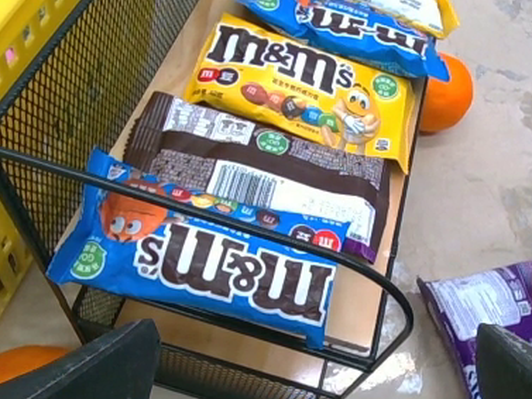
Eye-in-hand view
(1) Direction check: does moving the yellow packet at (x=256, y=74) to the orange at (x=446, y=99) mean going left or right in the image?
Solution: Right.
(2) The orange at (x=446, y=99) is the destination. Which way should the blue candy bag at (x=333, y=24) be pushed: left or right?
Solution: Right.
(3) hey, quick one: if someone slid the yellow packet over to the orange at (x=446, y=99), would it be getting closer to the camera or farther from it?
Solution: Farther.
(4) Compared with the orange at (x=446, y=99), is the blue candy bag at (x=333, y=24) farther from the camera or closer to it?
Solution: Closer.
